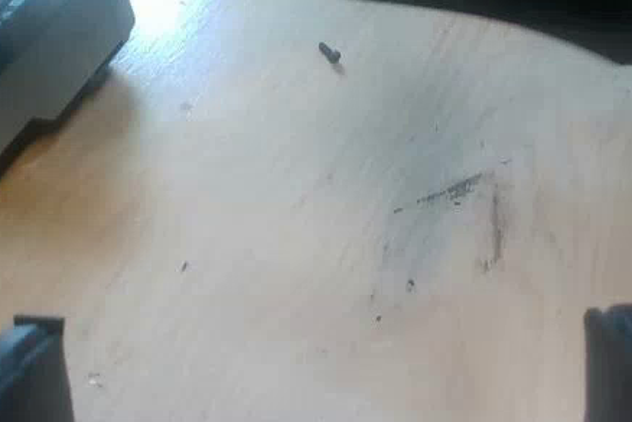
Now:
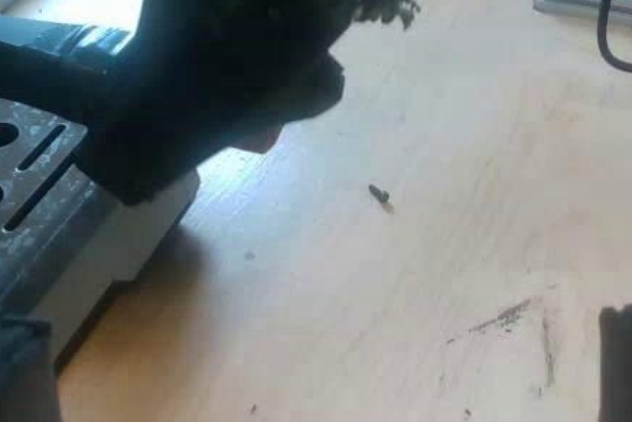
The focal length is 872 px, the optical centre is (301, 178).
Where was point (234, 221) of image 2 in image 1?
[170, 69]
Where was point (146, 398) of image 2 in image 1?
[65, 248]
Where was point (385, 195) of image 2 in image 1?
[337, 55]
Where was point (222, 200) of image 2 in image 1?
[158, 45]
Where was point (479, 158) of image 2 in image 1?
[437, 25]
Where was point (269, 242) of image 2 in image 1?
[208, 93]
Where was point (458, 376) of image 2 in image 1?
[403, 246]
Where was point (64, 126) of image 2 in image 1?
out of view
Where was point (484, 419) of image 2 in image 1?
[427, 291]
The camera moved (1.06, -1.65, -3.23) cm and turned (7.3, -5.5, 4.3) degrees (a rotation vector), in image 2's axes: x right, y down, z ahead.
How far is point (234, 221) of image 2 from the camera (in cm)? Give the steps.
Match in image 1: (170, 69)
Lens distortion: small
With the camera's turn undone = (170, 69) rotated by (-7.3, 5.5, -4.3) degrees = (252, 188)
Disparity in y = 188 - 221 = -33 px
Pixels from centre = 188 - 178 = 10 px
Depth = (focal length * move down - pixels from centre * move ahead) / disparity = (872 * (-1.65) - 10 * (-3.23)) / (-33) = (-1438.8 - (-32.3)) / (-33) = -1406.5 / (-33) = 42.6 cm
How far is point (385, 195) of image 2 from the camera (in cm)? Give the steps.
Match in image 1: (337, 55)
Lens distortion: small
With the camera's turn undone = (337, 55) rotated by (-7.3, 5.5, -4.3) degrees = (416, 161)
Disparity in y = 161 - 195 = -34 px
Pixels from centre = 161 - 178 = -17 px
Depth = (focal length * move down - pixels from centre * move ahead) / disparity = (872 * (-1.65) - (-17) * (-3.23)) / (-34) = (-1438.8 - 54.91) / (-34) = -1493.71 / (-34) = 43.9 cm
